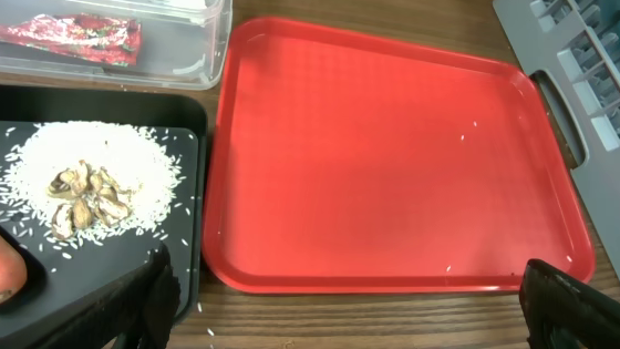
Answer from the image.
(1) Does the black tray at x=28, y=105 appear on the left or right relative to the tool tip?
Solution: left
(2) Is the red tray at x=391, y=187 left or right of the robot hand?
Solution: right
(3) What's the approach distance from the fingertips to the red tray at x=391, y=187?
Solution: 24.5 cm
